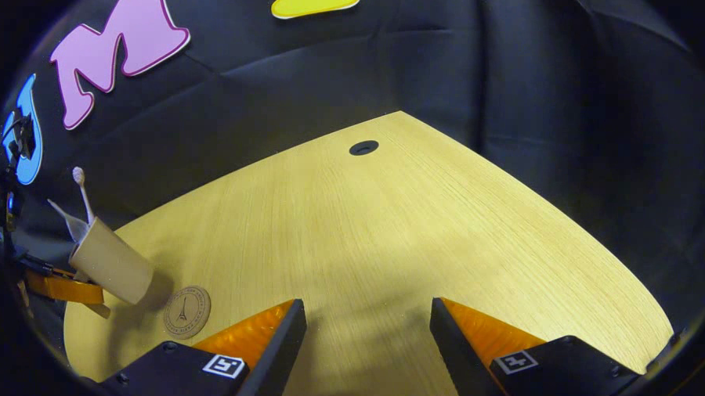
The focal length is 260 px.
the light wooden table at pixel [386, 250] distance from viewpoint	236 mm
the spot at [405, 250] z-depth	230 mm
extra camera distance the spot at [150, 240] compared to the coaster at pixel [186, 311]	162 mm
sensor-to-spot at [370, 25] distance	378 mm
larger camera distance the spot at [488, 130] or the spot at [466, 365]	the spot at [488, 130]
depth to the spot at [472, 368]	68 mm
the spot at [181, 197] depth (from camera)	513 mm
